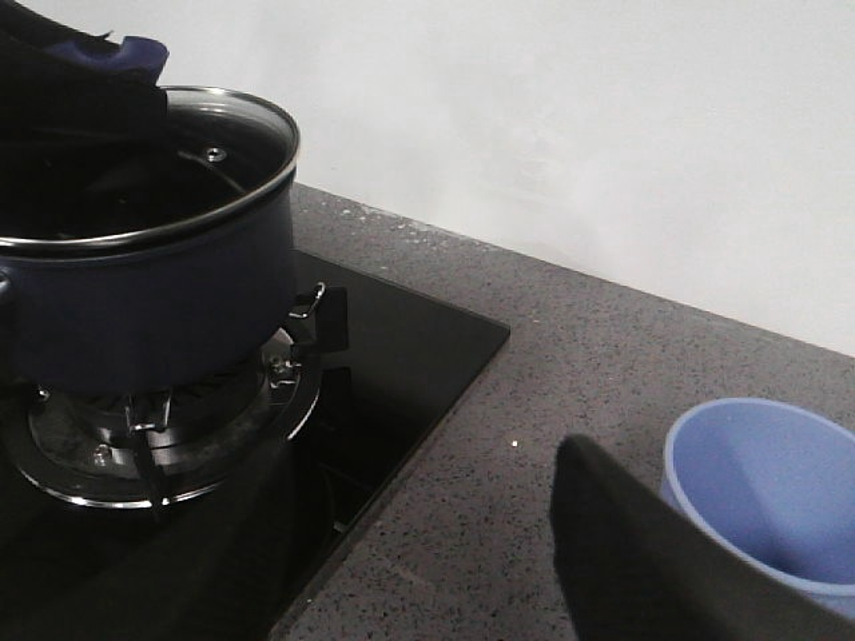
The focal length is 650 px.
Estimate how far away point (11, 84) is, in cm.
24.4
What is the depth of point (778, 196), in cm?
41.9
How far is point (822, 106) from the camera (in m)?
0.383
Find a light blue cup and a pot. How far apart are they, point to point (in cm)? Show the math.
Light blue cup: pixel (758, 470), depth: about 26.9 cm
Pot: pixel (147, 253), depth: about 25.9 cm
Offset in the image plane: about 26.1 cm
Depth offset = 26.9 - 25.9 = 1.0 cm
Distance = sqrt(offset in the image plane^2 + depth offset^2) = sqrt(26.1^2 + 1.0^2) = 26.1 cm
